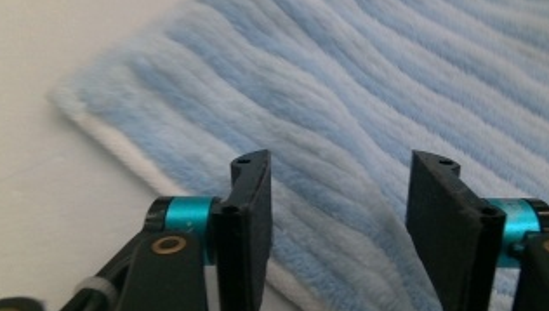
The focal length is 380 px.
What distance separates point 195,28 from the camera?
142mm

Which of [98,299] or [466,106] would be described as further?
[466,106]

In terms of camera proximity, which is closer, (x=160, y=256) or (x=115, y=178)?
(x=160, y=256)

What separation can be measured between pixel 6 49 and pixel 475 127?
0.573 ft

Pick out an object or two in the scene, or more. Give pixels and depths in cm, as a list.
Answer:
- towel [421,66]: 14.8 cm

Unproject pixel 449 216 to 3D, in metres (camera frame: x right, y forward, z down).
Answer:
(0.036, 0.074, 0.012)

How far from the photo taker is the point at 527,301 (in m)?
0.06

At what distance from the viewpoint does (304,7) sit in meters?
0.16

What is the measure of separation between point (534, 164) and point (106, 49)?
158mm

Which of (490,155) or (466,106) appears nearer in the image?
(490,155)

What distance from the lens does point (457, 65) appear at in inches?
5.89

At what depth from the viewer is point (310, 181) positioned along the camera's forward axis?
101mm

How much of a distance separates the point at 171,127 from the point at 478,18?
145 millimetres

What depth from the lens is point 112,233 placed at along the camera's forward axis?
4.34 inches

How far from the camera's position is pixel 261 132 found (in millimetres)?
114

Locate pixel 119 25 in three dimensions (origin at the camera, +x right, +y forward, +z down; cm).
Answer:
(-6.2, 15.8, -5.2)

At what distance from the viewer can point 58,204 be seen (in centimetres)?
11.5

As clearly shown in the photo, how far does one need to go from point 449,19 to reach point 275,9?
0.259 ft
